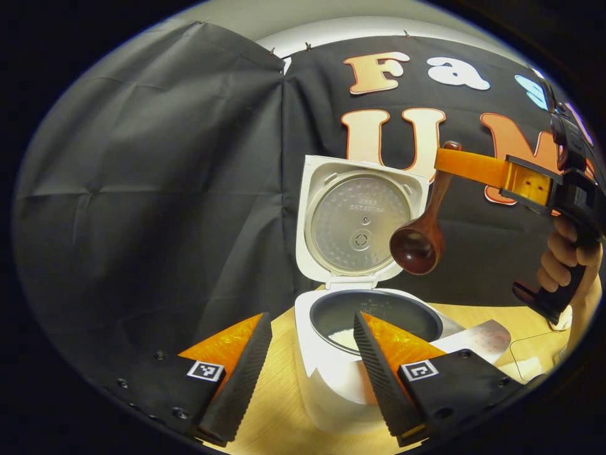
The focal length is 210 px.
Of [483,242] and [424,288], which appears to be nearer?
[483,242]

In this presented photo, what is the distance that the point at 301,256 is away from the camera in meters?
0.331

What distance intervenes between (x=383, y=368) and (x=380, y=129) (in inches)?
25.26

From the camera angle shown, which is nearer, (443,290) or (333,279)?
(333,279)

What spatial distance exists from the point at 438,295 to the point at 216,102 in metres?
1.004

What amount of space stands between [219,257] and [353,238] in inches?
17.51

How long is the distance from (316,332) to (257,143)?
707 mm

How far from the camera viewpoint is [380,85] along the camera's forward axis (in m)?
0.491

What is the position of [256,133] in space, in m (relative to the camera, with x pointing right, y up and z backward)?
(-0.176, 0.398, -0.668)

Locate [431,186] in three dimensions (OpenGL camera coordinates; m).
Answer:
(0.340, 0.126, -0.450)

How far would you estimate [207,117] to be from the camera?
48.2cm

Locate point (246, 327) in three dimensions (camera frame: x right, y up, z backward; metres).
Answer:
(-0.038, -0.075, -0.116)

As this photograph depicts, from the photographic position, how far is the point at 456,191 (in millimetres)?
414

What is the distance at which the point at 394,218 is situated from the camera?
0.334 metres

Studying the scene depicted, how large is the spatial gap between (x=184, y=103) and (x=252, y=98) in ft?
1.018

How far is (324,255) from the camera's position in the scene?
1.124ft

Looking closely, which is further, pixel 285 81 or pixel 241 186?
pixel 285 81

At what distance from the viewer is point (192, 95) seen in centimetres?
41.6

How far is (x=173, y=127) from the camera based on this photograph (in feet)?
1.314

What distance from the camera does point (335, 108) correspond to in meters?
0.625

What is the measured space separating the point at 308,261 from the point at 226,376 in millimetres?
279

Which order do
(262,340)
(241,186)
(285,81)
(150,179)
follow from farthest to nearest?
(285,81) > (241,186) > (150,179) > (262,340)

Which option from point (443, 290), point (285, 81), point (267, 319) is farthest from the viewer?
point (285, 81)
